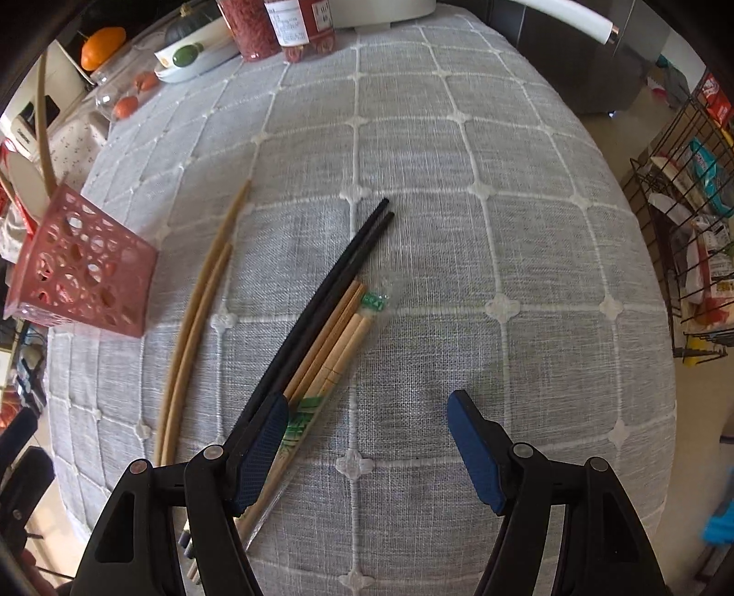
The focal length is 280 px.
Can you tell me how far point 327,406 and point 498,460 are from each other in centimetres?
7.9

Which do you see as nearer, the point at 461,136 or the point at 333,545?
the point at 333,545

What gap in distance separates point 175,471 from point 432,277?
5.21 inches

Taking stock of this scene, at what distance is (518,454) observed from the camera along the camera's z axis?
70 mm

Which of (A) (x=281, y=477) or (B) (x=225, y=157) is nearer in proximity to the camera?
(A) (x=281, y=477)

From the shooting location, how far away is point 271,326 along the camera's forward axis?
0.136m

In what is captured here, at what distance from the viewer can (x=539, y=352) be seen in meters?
0.117

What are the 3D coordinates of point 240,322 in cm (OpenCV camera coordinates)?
(-6.7, 0.0, 13.8)

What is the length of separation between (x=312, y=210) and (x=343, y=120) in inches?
3.17

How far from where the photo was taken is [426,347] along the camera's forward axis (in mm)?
125

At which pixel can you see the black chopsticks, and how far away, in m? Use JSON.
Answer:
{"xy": [344, 271], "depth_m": 0.133}

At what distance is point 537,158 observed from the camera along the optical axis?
0.455 ft

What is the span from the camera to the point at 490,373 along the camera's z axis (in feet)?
0.389

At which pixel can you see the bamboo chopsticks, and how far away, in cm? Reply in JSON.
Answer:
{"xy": [335, 335], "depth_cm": 12.7}

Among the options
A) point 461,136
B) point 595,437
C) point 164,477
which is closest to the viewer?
point 164,477

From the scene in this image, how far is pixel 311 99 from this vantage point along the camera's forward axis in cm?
17.0

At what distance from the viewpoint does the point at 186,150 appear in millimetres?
176

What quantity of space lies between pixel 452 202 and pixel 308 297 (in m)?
0.092

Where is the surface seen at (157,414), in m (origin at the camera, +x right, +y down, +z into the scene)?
(-0.132, 0.057, 0.133)
